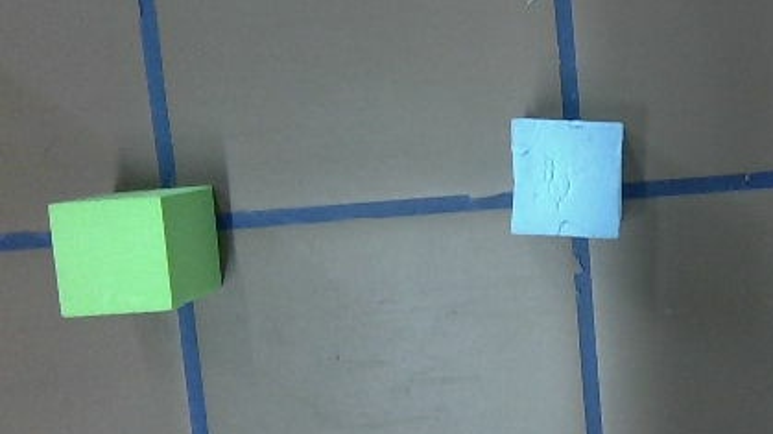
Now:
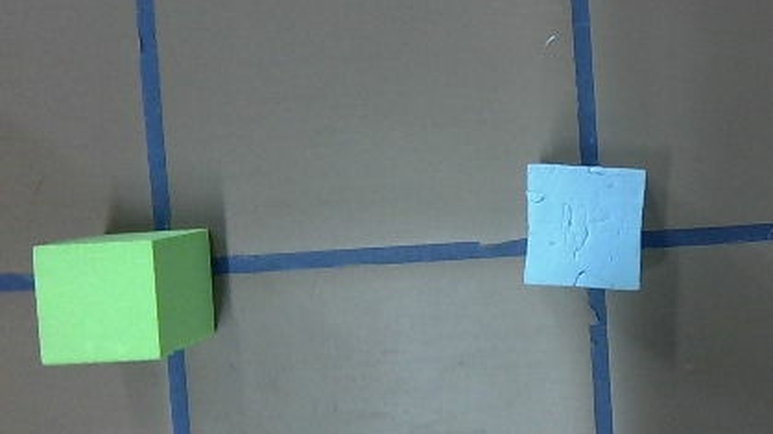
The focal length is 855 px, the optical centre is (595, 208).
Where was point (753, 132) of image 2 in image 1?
[727, 86]
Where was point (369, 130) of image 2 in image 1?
[361, 90]
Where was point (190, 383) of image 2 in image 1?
[199, 333]
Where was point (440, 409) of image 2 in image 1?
[435, 353]
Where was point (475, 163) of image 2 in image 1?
[462, 121]
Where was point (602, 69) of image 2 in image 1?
[582, 28]
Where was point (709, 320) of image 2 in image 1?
[687, 266]
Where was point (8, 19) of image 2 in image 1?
out of view
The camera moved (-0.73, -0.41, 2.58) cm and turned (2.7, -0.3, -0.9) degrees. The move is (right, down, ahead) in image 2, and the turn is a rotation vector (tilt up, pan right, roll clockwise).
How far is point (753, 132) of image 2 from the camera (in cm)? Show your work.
Same point in image 1: (727, 86)
Lens distortion: small
Without the rotation = (727, 86) rotated by (-2.7, 0.3, 0.9) degrees = (732, 129)
Disparity in x = 732 − 753 = -21 px
Pixels from centre = 732 − 595 = 137 px
Depth = (focal length × move right − pixels from centre × move ahead) / disparity = (855 × (-0.73) − 137 × 2.58) / (-21) = (-624.15 − 353.46) / (-21) = -977.61 / (-21) = 46.6 cm
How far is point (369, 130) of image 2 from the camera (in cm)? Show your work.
Same point in image 1: (361, 90)
Lens distortion: small
Without the rotation = (361, 90) rotated by (-2.7, 0.3, 0.9) degrees = (369, 127)
Disparity in y = 127 − 130 = -3 px, too small to triangulate
Depth by eye ≈ 47.5 cm
